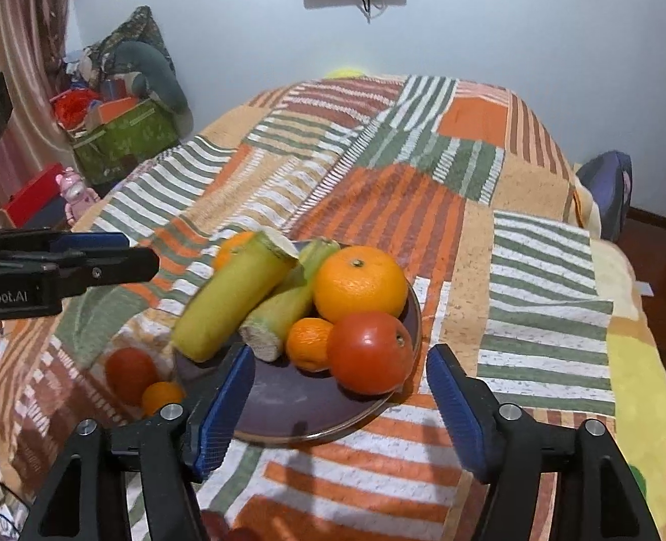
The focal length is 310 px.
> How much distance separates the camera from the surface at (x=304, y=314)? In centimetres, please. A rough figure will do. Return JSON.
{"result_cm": 23}
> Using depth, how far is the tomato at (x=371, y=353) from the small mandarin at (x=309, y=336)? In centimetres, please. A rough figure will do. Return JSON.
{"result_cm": 5}
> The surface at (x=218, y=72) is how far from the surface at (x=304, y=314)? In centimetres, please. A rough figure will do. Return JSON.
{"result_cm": 149}
